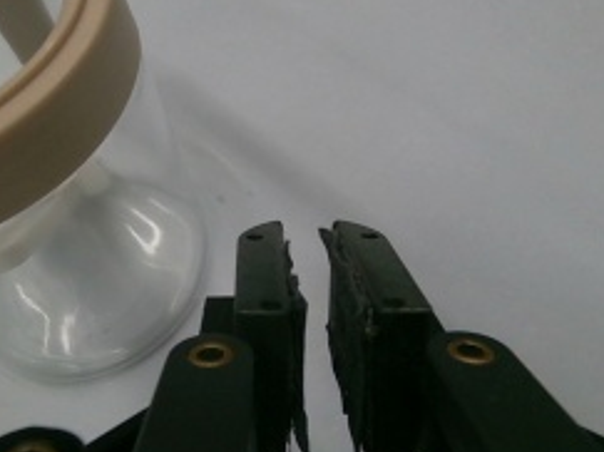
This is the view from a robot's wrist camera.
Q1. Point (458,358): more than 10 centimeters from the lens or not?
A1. No

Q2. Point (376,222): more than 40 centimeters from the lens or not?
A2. No

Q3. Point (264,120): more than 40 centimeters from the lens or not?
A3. No

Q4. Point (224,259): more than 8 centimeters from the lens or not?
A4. Yes

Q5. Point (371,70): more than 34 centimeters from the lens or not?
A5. No

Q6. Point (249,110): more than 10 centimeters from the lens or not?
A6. Yes

